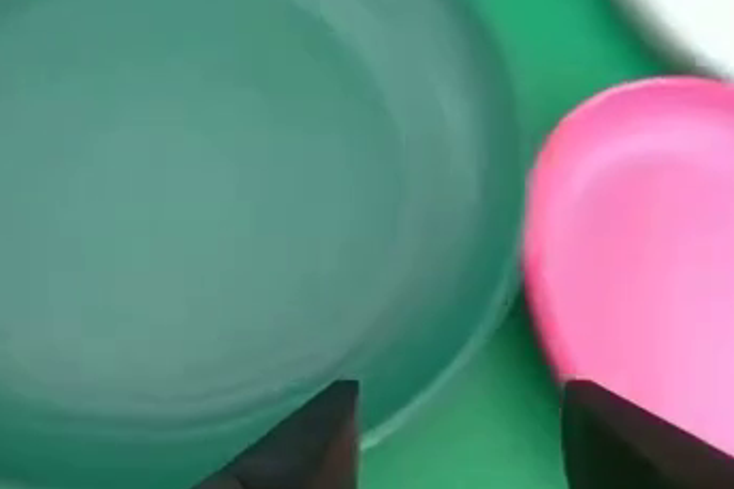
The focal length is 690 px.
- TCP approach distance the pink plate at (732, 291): 8 in
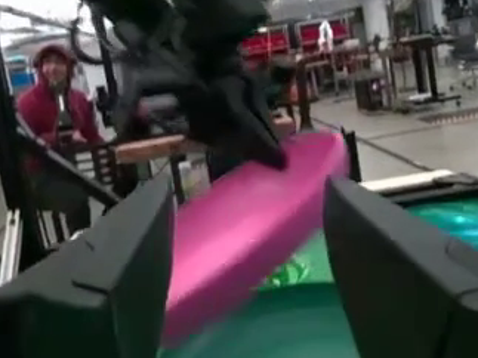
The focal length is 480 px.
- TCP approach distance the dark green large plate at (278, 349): 9 in
